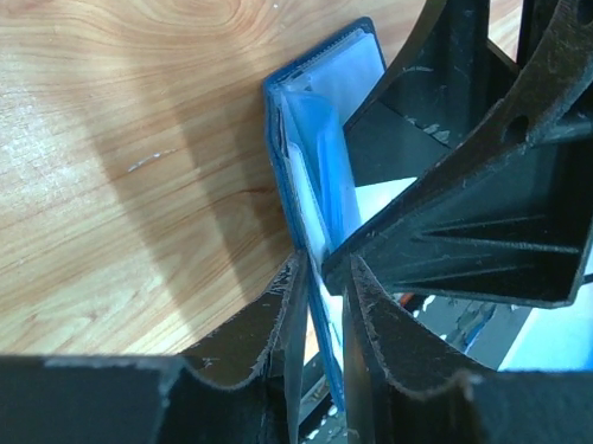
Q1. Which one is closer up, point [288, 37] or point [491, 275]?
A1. point [491, 275]

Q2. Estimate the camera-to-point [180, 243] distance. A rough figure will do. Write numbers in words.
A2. nineteen centimetres

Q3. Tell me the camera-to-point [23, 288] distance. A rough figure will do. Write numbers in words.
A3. fifteen centimetres

